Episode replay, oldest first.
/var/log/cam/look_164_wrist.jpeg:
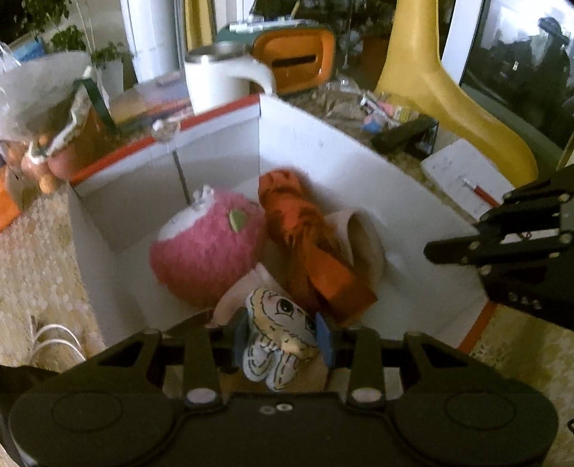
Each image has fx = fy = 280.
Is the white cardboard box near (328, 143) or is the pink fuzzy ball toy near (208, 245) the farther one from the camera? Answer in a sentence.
Seen from the camera, of the white cardboard box near (328, 143) and the pink fuzzy ball toy near (208, 245) the further one is the white cardboard box.
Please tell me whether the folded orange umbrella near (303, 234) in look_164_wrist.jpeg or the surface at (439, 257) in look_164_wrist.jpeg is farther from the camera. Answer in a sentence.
Of the folded orange umbrella near (303, 234) in look_164_wrist.jpeg and the surface at (439, 257) in look_164_wrist.jpeg, the one with the larger depth is the folded orange umbrella near (303, 234) in look_164_wrist.jpeg.
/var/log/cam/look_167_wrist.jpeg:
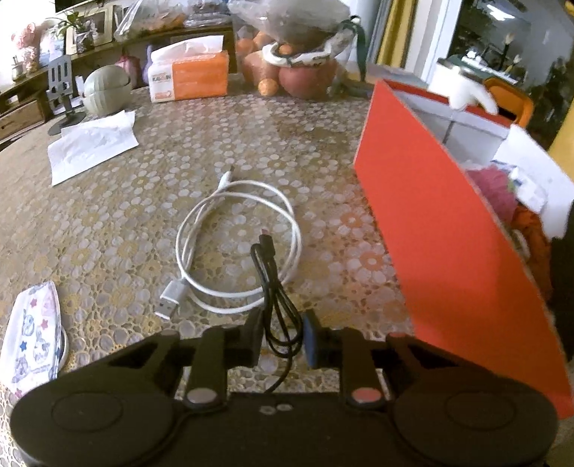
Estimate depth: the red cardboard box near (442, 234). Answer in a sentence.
The camera is separated from the red cardboard box near (442, 234) by 14.4 cm.
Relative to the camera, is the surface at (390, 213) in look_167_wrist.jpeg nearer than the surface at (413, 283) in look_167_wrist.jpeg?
No.
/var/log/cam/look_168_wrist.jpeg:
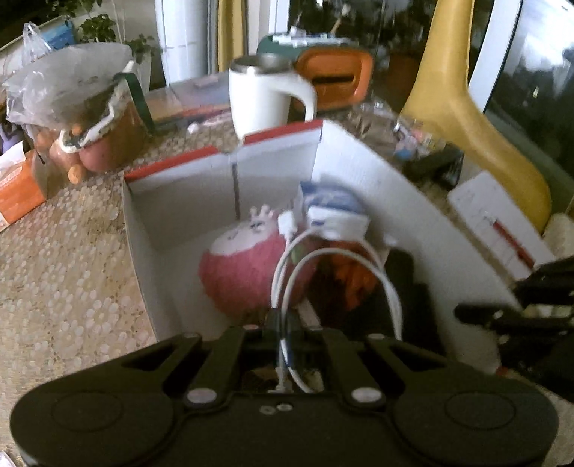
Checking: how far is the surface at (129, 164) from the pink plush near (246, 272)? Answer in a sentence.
The segment joining the surface at (129, 164) and the pink plush near (246, 272) has a length of 31.9 cm.
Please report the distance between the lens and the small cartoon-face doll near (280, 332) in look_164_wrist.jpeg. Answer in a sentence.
The depth at the small cartoon-face doll near (280, 332) in look_164_wrist.jpeg is 13.0 cm.
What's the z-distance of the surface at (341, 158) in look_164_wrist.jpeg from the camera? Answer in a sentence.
The depth at the surface at (341, 158) in look_164_wrist.jpeg is 22.6 cm.
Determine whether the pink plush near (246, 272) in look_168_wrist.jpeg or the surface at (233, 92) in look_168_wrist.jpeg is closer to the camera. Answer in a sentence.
Looking at the pink plush near (246, 272) in look_168_wrist.jpeg and the surface at (233, 92) in look_168_wrist.jpeg, what sits nearer the lens is the pink plush near (246, 272) in look_168_wrist.jpeg.
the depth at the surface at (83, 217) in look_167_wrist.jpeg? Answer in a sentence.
From where the picture was taken, the surface at (83, 217) in look_167_wrist.jpeg is about 21.7 cm away.
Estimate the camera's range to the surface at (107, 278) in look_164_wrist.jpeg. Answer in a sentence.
The distance between the camera and the surface at (107, 278) in look_164_wrist.jpeg comes out to 17.2 cm.
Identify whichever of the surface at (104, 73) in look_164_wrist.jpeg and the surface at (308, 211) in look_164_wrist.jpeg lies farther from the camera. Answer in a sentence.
Of the surface at (104, 73) in look_164_wrist.jpeg and the surface at (308, 211) in look_164_wrist.jpeg, the one with the larger depth is the surface at (104, 73) in look_164_wrist.jpeg.
